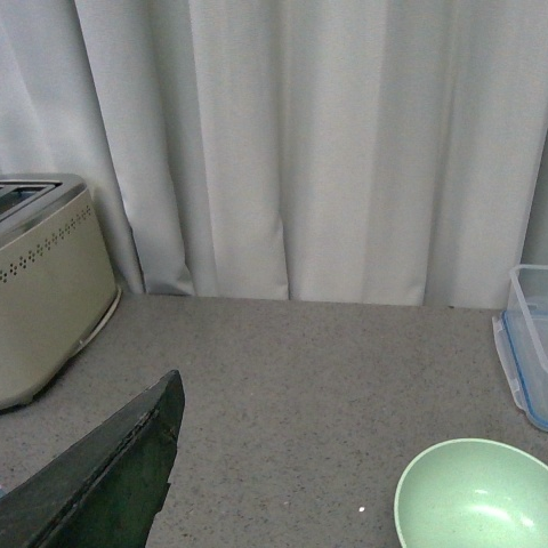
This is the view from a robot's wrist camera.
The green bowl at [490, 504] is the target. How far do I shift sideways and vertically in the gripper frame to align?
right 13 cm / down 27 cm
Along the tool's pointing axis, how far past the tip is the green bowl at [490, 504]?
about 15 cm
